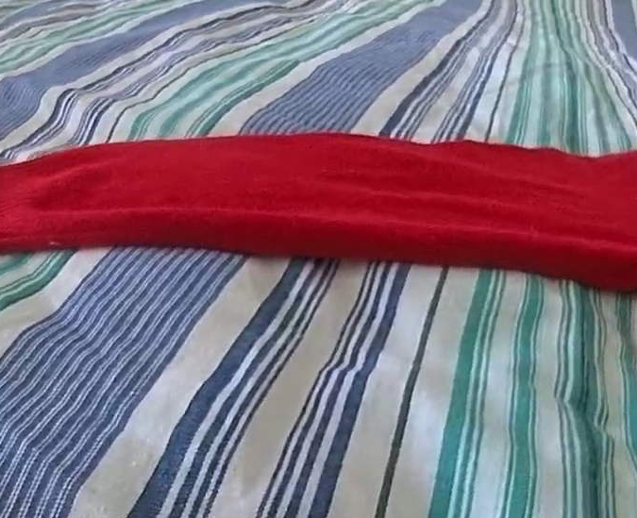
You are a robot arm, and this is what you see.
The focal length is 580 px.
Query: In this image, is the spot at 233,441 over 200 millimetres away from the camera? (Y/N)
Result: N
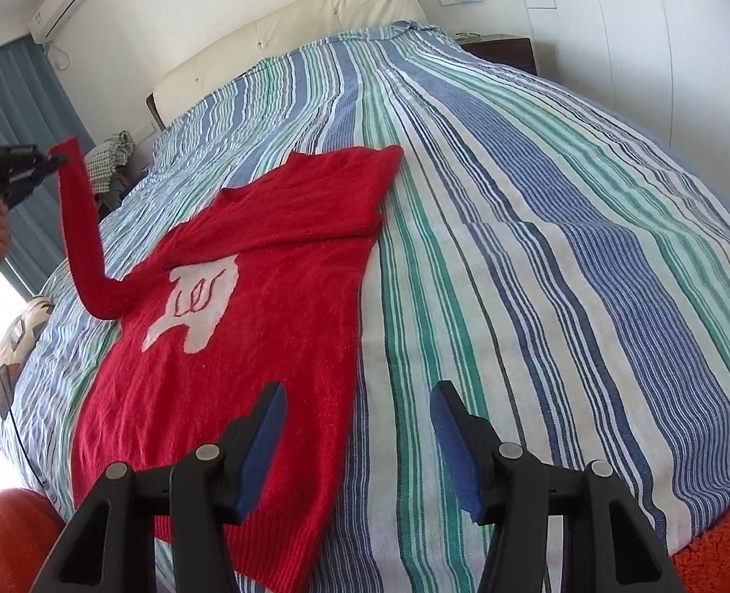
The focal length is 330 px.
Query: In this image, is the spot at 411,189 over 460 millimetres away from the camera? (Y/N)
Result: N
